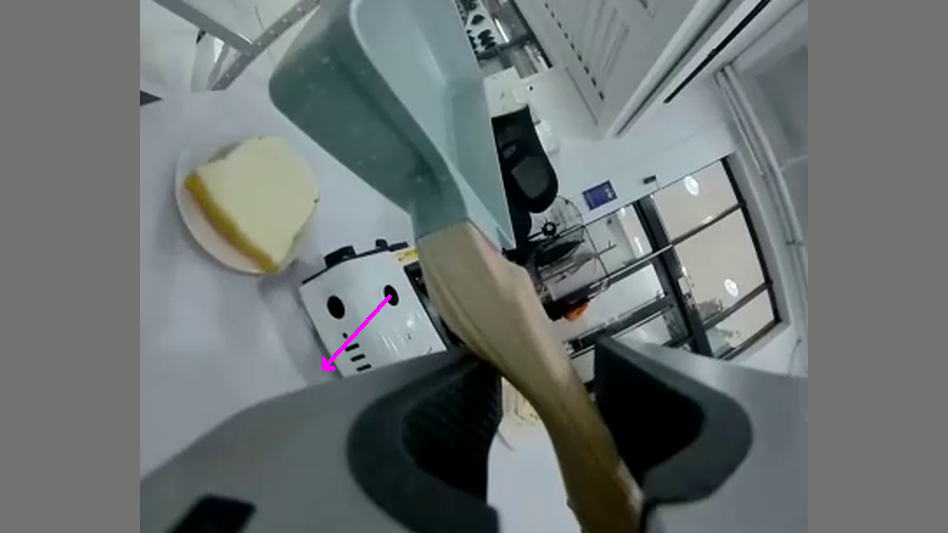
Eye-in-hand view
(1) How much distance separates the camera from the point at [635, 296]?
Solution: 3.58 m.
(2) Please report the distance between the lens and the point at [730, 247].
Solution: 3.10 m.
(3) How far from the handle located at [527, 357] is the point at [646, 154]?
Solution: 4.08 m.
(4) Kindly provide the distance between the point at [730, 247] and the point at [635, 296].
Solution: 1.95 m.
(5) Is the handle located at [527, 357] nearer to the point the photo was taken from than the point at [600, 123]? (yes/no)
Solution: Yes.
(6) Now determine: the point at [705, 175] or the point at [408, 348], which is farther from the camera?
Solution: The point at [705, 175].
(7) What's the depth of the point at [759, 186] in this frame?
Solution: 2.49 m.
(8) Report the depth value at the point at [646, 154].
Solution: 2.98 m.
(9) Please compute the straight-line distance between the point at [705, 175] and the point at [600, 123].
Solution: 2.10 m.
